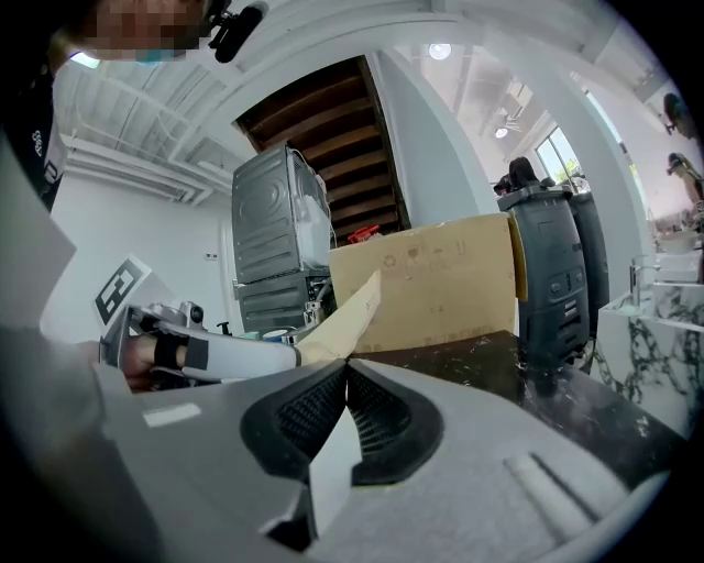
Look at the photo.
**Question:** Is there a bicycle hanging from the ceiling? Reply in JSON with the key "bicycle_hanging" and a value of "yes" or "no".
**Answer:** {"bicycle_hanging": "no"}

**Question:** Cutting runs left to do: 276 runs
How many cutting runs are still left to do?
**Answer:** 276 runs

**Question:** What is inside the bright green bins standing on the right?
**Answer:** The bins on the right are dark grey, not bright green, and their contents can't be seen.

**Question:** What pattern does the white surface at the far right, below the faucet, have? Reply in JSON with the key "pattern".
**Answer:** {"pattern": "dark marble-like veins"}

**Question:** Pixel 255,201 — depth (cm)? No need to be exact. Number only.
**Answer:** 83

